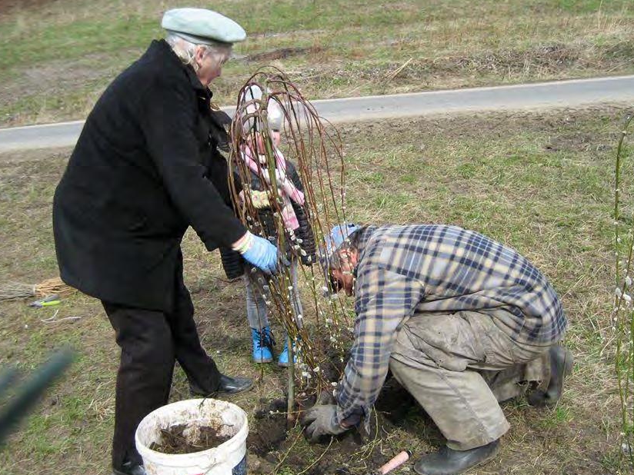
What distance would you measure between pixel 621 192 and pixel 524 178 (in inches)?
31.5

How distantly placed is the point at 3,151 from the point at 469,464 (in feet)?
26.9

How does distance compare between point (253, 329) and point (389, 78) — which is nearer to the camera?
point (253, 329)

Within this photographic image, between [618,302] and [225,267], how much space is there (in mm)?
2011

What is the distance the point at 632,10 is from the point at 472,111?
816 centimetres

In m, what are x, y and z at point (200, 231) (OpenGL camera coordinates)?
(-0.46, 0.02, -2.83)

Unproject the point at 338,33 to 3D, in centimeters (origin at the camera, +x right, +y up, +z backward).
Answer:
(47, 433, -1504)

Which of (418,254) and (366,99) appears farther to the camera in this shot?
(366,99)

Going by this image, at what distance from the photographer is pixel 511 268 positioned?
281cm

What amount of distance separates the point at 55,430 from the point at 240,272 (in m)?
1.20

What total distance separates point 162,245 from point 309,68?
9.02 metres

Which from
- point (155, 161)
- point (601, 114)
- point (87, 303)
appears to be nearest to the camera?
point (155, 161)

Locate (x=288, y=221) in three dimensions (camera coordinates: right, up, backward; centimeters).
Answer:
(-14, 8, -356)

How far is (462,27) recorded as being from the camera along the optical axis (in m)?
13.3

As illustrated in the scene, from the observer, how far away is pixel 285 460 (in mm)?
3142

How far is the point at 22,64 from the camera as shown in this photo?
51.4ft

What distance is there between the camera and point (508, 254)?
9.42 ft

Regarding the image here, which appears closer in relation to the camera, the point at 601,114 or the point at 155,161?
the point at 155,161

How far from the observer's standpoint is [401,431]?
129 inches

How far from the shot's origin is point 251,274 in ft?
12.3

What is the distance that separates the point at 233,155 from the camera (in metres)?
2.91

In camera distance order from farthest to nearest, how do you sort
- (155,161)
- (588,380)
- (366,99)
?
(366,99), (588,380), (155,161)

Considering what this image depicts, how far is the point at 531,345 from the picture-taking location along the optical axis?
2860mm
